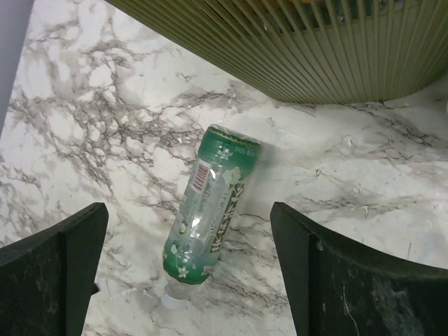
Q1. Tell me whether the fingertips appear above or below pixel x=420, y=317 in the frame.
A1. In the frame, the fingertips are above pixel x=420, y=317.

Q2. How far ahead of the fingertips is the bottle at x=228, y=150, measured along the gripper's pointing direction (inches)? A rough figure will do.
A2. It's 5in.

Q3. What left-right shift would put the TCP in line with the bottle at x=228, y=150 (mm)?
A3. Roughly 36mm right for the bottle at x=228, y=150.

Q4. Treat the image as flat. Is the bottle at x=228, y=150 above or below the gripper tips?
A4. The bottle at x=228, y=150 appears above the gripper tips in the image.

